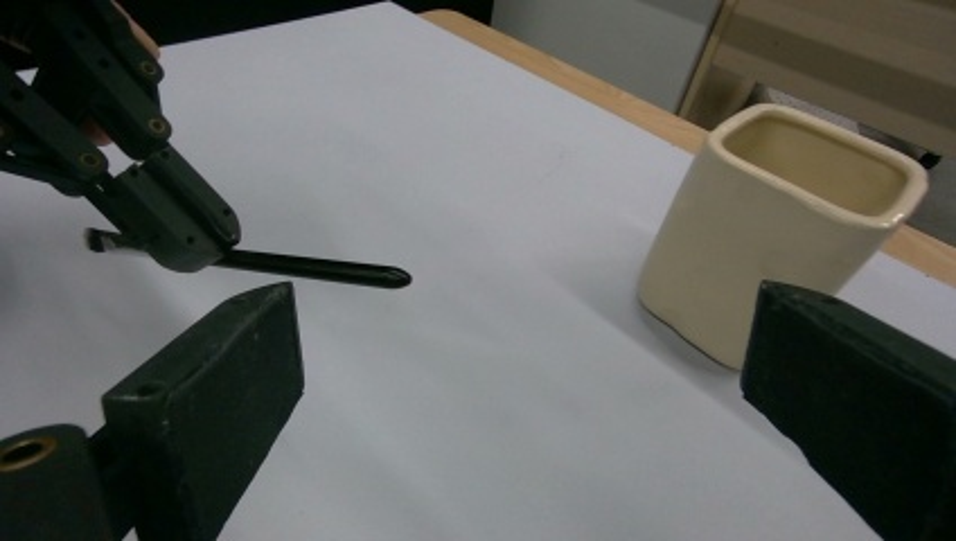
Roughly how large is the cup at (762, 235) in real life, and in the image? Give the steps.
True size ≈ 12.7 cm
Endpoints: (685, 336), (844, 128)
Apparent size = √((844 - 685)² + (336 - 128)²) = 262 px
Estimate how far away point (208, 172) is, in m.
0.338
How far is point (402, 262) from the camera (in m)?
0.296
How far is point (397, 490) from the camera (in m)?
0.203
